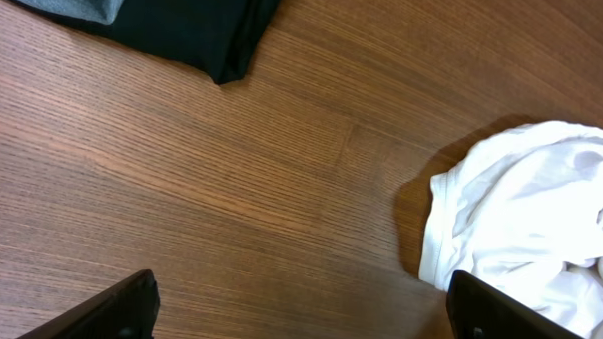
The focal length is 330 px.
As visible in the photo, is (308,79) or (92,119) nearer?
(92,119)

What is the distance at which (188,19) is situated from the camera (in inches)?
7.52

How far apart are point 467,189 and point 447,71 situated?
0.104m

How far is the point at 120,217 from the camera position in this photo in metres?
0.215

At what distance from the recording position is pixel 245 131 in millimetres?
236

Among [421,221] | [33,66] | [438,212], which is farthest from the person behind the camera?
[421,221]

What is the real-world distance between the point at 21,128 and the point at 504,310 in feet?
0.842

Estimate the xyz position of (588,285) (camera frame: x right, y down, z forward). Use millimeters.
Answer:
(236, 95, 260)

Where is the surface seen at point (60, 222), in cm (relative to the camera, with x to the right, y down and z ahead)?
(-15.3, 3.4, 20.6)

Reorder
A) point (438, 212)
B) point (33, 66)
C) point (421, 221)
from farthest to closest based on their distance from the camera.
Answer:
point (421, 221) > point (438, 212) > point (33, 66)

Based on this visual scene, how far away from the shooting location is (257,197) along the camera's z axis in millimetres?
240

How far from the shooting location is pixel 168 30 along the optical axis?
0.192 metres

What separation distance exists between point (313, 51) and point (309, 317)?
20.7cm

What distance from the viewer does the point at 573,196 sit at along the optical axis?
10.52 inches

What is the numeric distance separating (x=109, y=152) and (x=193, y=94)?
0.217ft

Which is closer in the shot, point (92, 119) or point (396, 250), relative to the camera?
point (92, 119)

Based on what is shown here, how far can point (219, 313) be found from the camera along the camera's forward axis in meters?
0.235

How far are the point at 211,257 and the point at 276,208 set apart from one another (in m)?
0.058

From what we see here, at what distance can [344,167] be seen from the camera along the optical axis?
0.846 ft

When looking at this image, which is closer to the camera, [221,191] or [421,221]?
[221,191]

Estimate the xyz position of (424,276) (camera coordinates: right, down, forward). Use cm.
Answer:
(10.3, 9.0, 26.9)

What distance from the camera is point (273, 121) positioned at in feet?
0.791

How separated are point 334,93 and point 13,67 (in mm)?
207
